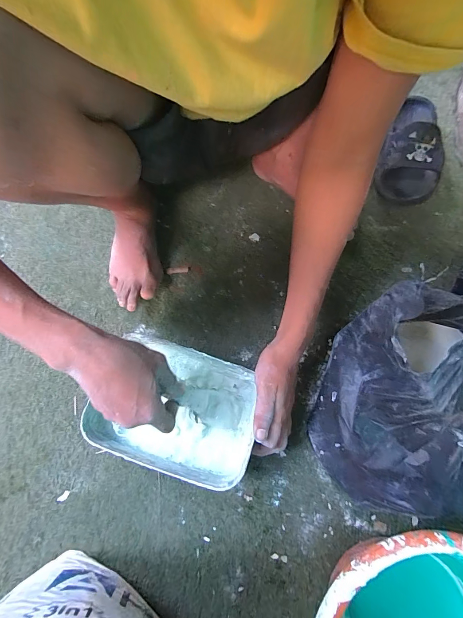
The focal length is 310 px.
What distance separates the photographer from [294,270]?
35.5 cm

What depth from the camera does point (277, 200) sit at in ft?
1.83

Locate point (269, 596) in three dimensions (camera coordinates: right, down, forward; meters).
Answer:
(0.046, 0.343, 0.358)

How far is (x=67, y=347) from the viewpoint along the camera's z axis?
243 millimetres

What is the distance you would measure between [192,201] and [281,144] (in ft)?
0.56

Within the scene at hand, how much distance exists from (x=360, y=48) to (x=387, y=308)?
20.2 cm

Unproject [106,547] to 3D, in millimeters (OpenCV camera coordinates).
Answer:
(-157, 298, 377)

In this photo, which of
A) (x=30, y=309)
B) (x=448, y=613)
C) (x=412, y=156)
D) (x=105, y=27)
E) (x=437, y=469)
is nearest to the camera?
(x=105, y=27)

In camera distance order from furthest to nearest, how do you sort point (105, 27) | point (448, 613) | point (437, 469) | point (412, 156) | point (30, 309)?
point (412, 156), point (448, 613), point (437, 469), point (30, 309), point (105, 27)

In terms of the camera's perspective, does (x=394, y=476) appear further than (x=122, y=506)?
No

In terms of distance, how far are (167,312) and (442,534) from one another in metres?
0.40

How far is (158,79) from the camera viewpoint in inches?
7.57

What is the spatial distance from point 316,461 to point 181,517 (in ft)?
0.62

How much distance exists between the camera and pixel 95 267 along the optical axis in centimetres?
50.8

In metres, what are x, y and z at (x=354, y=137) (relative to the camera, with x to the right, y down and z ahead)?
(0.115, -0.161, 0.290)

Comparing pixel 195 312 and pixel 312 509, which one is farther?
pixel 195 312

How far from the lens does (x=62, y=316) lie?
246 millimetres

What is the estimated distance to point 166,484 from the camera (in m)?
0.40

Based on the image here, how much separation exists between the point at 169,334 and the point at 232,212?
0.797ft

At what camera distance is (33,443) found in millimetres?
417

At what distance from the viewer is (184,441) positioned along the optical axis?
15.08 inches

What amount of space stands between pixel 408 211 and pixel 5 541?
766 mm

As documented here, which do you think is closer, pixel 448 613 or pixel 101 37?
pixel 101 37
